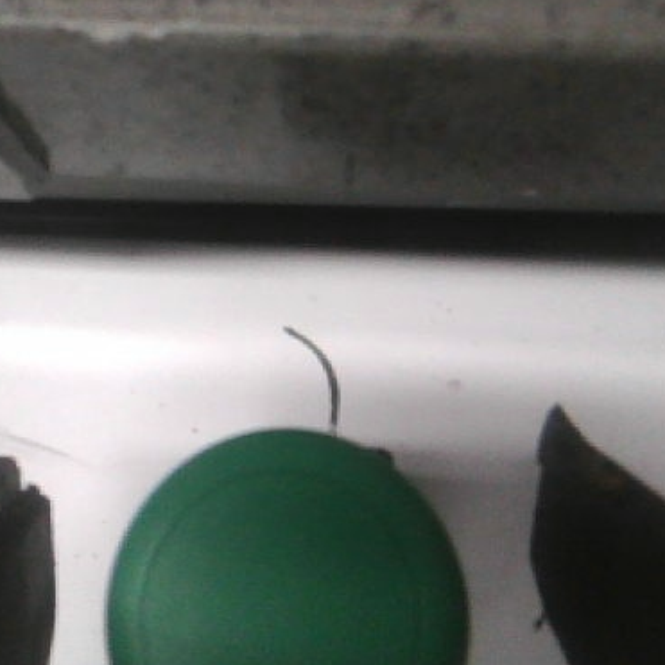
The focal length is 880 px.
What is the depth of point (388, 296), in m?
0.182
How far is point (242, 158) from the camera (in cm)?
12.3
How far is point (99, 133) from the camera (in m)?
0.117
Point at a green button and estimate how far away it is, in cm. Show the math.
Pixel: (287, 590)
Edges: (113, 577), (461, 577)
Size in the image = 461 − 113 = 348 px
Physical size ≈ 3.8 cm
Distance = focal length × physical size ÷ size in the image = 880 × 3.8 ÷ 348 = 9.6 cm
